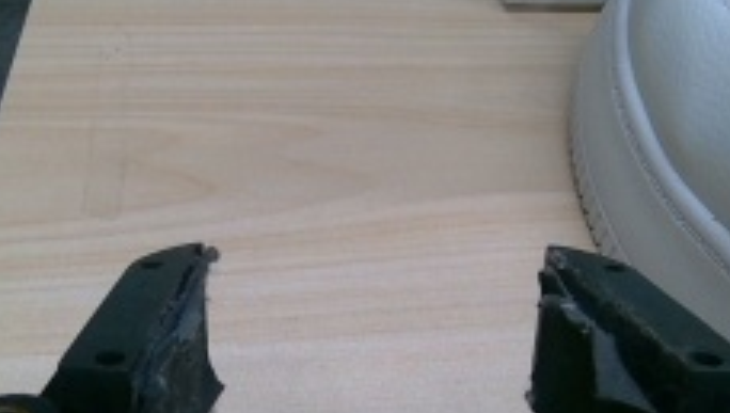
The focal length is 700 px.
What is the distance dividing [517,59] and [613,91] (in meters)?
0.058

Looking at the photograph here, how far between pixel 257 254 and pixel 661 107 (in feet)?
0.321

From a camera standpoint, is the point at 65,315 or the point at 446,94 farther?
the point at 446,94

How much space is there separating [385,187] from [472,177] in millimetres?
24

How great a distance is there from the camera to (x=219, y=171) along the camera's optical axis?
18.4cm

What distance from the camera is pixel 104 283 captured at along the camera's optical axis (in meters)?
0.153

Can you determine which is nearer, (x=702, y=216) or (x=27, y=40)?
(x=702, y=216)

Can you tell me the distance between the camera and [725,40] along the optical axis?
15.5cm

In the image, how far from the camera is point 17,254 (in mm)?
157

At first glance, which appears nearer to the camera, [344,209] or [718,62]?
[718,62]

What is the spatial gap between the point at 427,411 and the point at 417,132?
0.090 m

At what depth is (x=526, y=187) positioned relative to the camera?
0.191m

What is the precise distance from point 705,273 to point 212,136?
0.127 meters

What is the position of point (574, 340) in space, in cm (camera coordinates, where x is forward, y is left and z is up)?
(8.9, -2.6, -1.7)

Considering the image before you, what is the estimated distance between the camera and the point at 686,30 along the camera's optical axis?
0.166m

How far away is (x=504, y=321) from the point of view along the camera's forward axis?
0.157m

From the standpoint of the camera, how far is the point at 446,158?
0.197m

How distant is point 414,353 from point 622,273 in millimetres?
63

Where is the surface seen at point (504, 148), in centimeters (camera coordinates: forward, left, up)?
(20.3, -3.9, 1.6)

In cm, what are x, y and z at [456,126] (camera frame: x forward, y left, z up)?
(20.8, -2.6, 2.3)

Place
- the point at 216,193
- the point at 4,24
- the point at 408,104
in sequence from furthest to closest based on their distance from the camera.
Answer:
the point at 4,24 → the point at 408,104 → the point at 216,193

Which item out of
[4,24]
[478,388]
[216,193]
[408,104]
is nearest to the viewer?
[478,388]

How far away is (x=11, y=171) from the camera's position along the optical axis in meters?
0.177
